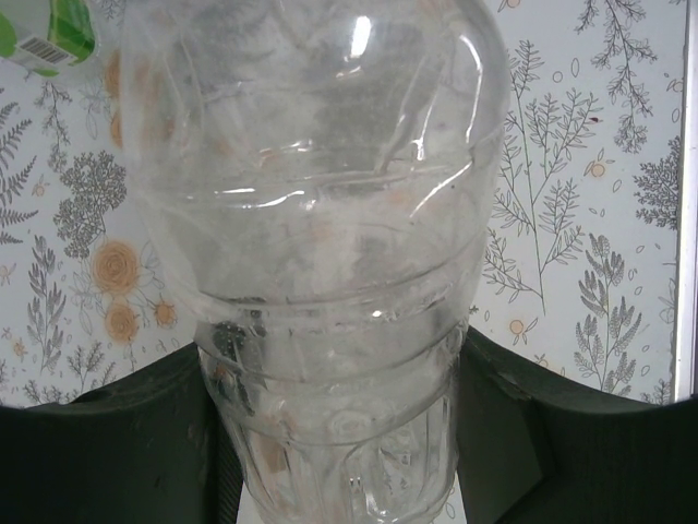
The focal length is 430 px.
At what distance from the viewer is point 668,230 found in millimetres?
251

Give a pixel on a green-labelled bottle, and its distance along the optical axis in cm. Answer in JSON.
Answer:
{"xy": [49, 33], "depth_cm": 26.6}

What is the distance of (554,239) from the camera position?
26.3 cm

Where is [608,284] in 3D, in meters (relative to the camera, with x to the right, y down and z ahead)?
(0.160, 0.013, 0.258)

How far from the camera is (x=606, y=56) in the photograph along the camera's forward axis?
0.839ft

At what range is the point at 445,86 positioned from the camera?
27.0 cm

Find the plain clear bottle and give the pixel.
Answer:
[327, 252]

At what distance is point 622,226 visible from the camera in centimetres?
25.6

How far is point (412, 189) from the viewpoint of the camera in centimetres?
27.8

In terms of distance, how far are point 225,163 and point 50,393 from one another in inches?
9.16

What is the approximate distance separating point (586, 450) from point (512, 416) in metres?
0.024

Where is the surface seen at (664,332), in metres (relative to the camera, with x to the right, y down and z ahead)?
(0.191, 0.041, 0.252)

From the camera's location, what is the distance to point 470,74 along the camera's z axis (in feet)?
0.878

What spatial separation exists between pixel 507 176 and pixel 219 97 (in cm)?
20.5

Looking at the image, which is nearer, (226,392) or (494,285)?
(226,392)

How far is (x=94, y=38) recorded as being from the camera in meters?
0.298

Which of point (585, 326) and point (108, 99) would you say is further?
point (108, 99)

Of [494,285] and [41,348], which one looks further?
[41,348]
